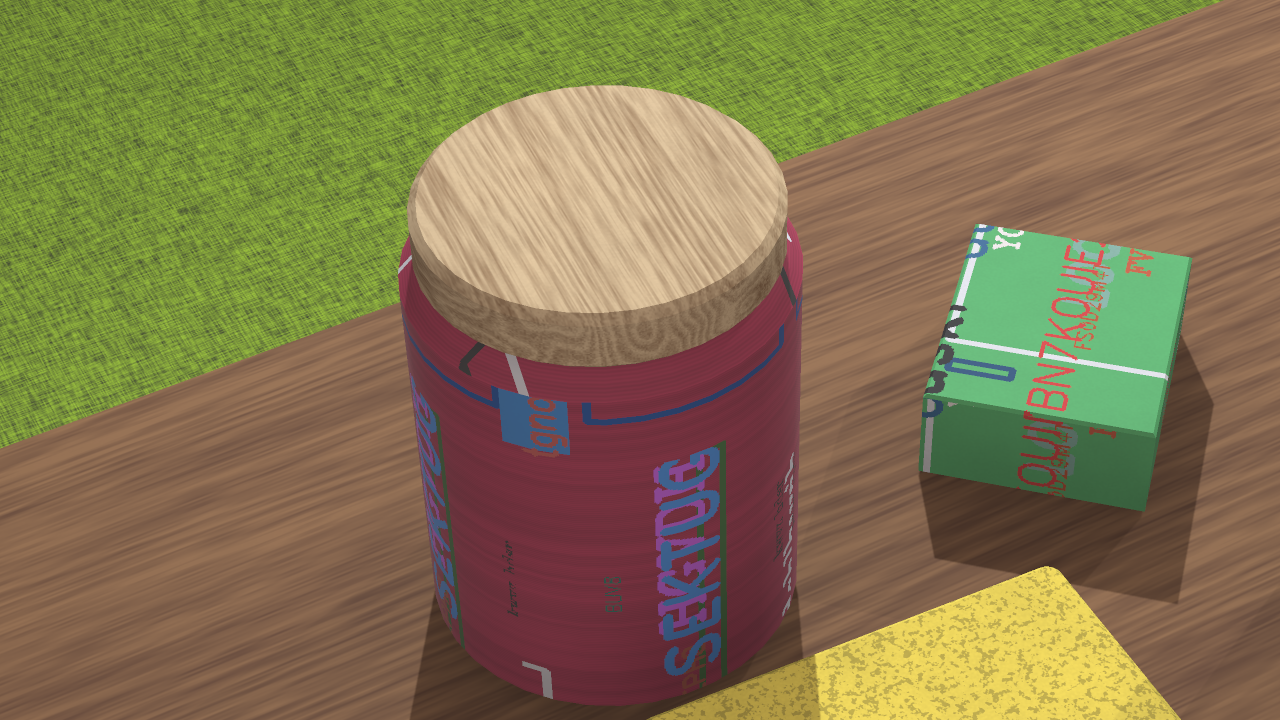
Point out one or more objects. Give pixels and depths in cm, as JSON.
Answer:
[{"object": "jar", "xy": [606, 390], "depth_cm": 52.8}]

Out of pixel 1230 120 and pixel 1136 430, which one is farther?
pixel 1230 120

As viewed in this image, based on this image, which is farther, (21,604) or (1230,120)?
(1230,120)

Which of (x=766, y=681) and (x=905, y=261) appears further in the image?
(x=905, y=261)

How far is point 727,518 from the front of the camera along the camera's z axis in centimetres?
56.5

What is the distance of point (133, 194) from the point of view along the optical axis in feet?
7.153

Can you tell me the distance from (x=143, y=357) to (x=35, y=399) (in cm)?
9.1

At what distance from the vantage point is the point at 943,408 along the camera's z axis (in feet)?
2.096

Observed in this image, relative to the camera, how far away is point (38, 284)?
209.5cm

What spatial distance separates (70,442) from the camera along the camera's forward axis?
67.3 centimetres

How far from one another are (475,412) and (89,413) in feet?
4.887

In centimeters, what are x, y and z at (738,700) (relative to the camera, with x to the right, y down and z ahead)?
(2.1, 7.4, 55.2)

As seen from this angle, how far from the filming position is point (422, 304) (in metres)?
0.548

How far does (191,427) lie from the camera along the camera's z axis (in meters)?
0.676

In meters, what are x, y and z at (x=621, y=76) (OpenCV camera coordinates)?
(-0.017, -0.255, 2.287)

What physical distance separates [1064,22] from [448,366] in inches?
73.54

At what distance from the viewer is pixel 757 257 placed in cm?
53.2

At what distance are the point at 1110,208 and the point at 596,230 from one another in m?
0.244
